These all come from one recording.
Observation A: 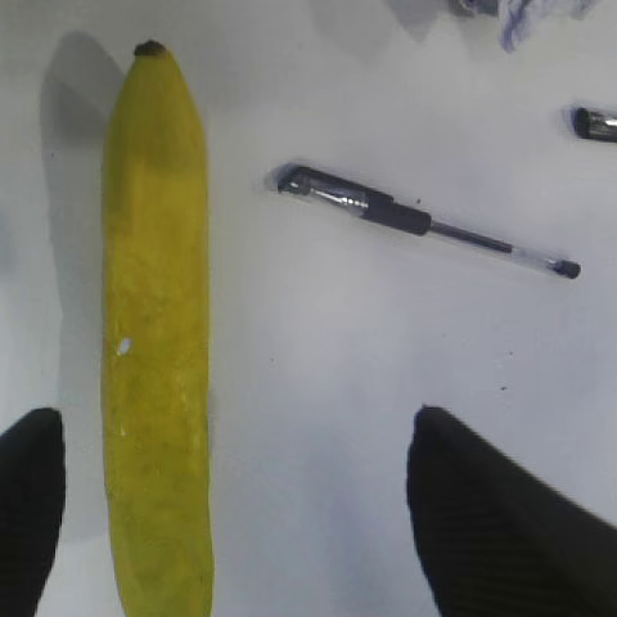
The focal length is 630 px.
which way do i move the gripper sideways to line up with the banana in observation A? Left
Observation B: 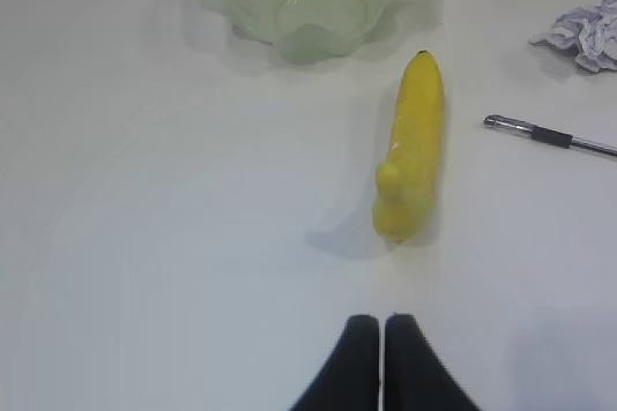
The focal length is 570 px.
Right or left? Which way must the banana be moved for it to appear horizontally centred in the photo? Left
